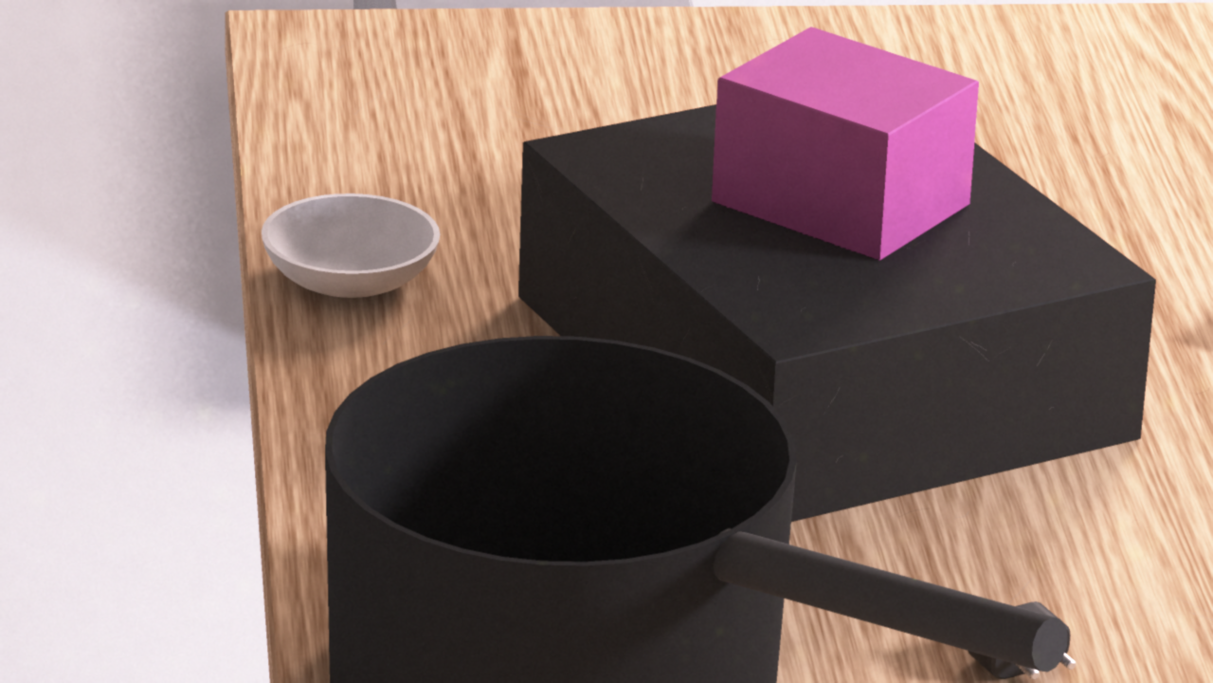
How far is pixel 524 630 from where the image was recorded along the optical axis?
2006mm

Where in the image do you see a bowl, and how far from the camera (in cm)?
(350,243), 248.2 cm

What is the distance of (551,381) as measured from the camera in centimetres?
217.3

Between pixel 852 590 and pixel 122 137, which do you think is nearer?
pixel 852 590

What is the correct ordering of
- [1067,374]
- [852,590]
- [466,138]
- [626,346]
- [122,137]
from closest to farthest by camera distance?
[852,590]
[626,346]
[1067,374]
[466,138]
[122,137]

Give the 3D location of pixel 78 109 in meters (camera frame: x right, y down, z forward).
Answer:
(-0.493, -0.216, 4.575)

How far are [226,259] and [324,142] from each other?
5.663 ft

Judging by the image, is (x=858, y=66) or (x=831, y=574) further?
(x=858, y=66)

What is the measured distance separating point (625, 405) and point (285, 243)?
346 mm

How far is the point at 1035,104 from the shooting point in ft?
8.764

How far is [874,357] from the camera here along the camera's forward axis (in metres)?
2.238

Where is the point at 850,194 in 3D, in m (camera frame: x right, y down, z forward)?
(0.114, -0.069, 2.300)

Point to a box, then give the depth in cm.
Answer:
(844, 141), 229.1 cm

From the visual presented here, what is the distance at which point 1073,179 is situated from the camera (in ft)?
8.497

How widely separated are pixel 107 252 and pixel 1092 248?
2.102 meters

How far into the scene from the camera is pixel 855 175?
7.528ft

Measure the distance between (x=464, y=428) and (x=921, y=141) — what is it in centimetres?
28.0

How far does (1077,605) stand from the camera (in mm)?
2201

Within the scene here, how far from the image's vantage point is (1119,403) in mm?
2323
